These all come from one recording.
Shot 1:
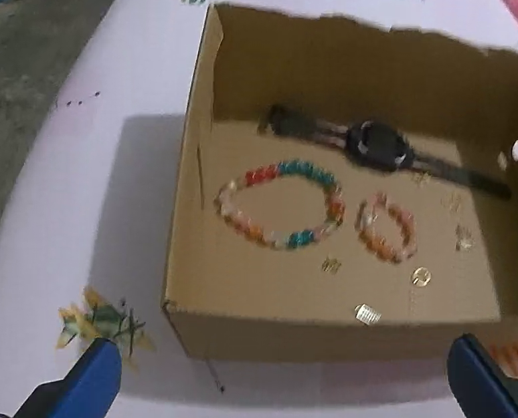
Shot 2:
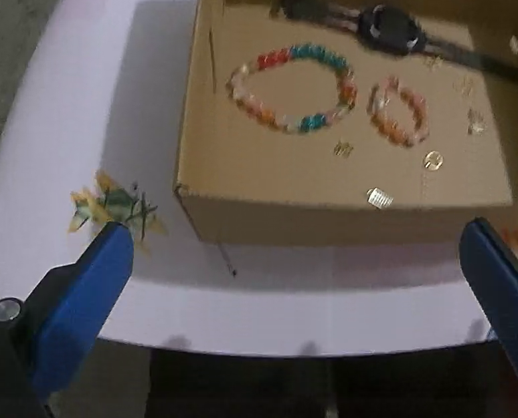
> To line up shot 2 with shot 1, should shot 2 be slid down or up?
down
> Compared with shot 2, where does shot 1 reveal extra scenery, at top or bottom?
top
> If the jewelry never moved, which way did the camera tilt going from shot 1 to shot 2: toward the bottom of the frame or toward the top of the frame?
toward the bottom of the frame
